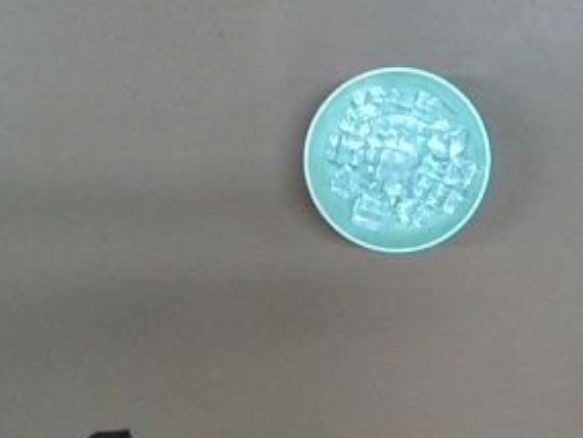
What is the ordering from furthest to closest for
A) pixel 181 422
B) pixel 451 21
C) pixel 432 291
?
pixel 181 422 > pixel 432 291 > pixel 451 21

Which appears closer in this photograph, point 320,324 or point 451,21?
point 451,21

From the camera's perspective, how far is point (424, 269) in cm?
63.1

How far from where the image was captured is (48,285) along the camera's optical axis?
67.7cm

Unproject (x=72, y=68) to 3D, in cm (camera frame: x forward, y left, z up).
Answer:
(64.1, 16.7, 11.8)

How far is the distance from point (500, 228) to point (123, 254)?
11.82 inches

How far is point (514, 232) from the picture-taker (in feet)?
2.02

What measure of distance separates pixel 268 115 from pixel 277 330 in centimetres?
17.3

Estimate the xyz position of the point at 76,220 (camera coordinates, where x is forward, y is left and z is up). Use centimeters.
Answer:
(66.3, 16.7, 0.1)

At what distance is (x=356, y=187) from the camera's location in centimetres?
60.3

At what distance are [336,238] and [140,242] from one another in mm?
156

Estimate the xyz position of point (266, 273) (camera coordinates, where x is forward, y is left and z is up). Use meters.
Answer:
(0.649, 0.017, -0.042)

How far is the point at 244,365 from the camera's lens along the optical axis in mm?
667

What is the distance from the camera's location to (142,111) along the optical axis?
2.099 ft

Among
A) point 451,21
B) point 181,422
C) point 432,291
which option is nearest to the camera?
point 451,21

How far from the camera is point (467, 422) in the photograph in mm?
650

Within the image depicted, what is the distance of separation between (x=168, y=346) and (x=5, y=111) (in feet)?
0.74

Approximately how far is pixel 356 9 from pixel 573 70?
0.18 m

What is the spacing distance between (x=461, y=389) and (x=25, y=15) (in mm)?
453

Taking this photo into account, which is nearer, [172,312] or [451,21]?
[451,21]

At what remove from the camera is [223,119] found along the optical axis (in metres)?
0.63

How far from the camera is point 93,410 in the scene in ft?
2.27

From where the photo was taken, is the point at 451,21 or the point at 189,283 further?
the point at 189,283
